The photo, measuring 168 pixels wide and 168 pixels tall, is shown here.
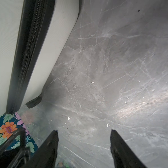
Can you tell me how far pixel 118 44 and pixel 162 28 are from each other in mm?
63

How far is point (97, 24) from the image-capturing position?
7.24 inches

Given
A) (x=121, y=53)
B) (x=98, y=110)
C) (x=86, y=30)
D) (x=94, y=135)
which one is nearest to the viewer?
(x=121, y=53)

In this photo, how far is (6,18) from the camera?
3.79 inches

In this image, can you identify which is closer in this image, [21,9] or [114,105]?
[21,9]

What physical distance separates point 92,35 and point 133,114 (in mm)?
179

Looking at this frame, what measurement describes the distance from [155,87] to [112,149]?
0.137 m

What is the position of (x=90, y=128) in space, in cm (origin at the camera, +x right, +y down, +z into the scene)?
(1.9, 12.9, 29.4)

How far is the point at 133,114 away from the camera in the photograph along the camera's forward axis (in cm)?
20.5

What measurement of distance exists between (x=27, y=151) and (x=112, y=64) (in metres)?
0.248

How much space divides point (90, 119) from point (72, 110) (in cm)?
6.5

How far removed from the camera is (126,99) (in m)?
0.202

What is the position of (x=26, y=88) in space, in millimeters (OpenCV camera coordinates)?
(-143, 11, 232)

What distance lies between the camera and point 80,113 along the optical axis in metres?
0.296

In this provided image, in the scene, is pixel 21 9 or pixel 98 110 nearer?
pixel 21 9

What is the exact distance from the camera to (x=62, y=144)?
1.410ft

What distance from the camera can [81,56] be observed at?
22.7 centimetres

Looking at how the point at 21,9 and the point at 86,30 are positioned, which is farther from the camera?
the point at 86,30

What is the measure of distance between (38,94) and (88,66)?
235 mm

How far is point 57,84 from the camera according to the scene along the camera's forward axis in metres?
0.316

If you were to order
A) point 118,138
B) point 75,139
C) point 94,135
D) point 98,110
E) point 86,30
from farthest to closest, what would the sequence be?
point 75,139 > point 94,135 > point 98,110 > point 86,30 > point 118,138

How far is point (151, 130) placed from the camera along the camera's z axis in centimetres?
19.5

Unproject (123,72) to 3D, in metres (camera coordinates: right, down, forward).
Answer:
(0.078, -0.022, 0.187)
